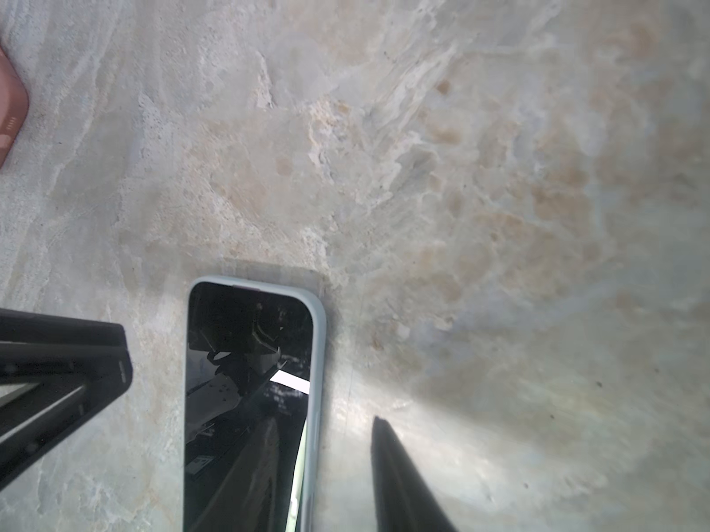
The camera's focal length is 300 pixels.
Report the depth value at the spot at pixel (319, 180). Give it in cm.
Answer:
13.1 cm
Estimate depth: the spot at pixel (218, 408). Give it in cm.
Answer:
14.4 cm
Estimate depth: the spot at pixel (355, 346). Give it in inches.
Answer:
5.2 in
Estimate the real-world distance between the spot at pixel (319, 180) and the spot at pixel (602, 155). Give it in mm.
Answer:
99 mm
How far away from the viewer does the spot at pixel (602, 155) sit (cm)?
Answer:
10.5 cm
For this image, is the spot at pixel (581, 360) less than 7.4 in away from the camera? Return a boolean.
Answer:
True
